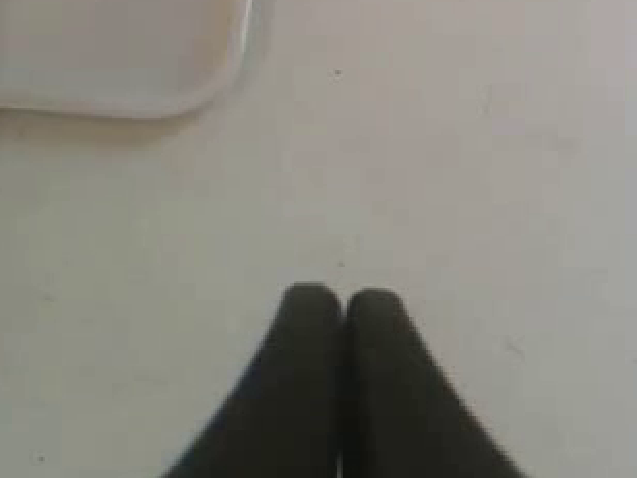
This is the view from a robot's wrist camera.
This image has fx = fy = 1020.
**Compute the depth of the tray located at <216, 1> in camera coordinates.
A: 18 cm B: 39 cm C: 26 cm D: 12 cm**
B: 39 cm

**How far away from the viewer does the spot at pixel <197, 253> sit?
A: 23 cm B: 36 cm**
B: 36 cm

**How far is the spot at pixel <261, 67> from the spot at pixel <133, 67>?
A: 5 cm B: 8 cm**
A: 5 cm

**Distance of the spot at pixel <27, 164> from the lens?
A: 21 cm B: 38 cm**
B: 38 cm

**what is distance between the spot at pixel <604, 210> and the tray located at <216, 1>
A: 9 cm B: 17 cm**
B: 17 cm

